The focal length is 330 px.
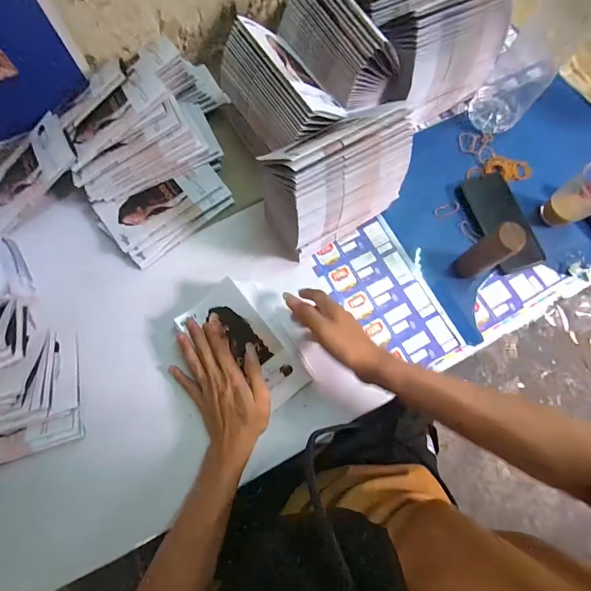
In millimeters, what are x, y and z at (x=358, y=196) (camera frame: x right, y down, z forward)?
(84, -131, 436)

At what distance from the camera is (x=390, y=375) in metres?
0.34

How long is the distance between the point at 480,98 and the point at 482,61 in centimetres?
8.3

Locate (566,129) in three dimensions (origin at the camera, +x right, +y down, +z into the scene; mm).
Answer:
(501, -307, 607)

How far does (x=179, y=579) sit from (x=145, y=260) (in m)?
0.39

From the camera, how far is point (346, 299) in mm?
497

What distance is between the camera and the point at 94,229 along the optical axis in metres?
0.51

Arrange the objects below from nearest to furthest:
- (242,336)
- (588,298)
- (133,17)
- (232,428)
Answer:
1. (232,428)
2. (242,336)
3. (133,17)
4. (588,298)

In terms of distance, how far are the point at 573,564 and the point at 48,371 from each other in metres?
0.51

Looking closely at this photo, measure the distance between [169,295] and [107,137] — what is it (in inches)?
9.47

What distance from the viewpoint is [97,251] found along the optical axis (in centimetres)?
50.9

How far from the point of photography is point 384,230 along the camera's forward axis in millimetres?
532

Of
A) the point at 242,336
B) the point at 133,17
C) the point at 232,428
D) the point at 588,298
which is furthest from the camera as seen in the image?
the point at 588,298

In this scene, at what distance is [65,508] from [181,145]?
21.56 inches

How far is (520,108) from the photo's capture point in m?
0.56

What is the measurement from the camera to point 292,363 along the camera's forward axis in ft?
1.44

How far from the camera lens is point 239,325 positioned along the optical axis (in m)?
0.45

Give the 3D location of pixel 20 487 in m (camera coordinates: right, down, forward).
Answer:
(-0.373, 0.259, 0.445)

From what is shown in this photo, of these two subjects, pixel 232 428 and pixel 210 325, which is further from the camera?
pixel 210 325

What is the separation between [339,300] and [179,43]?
1.667 ft

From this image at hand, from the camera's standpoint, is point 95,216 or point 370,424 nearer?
point 95,216

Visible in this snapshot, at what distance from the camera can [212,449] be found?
15.70 inches

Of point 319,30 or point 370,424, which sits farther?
point 370,424
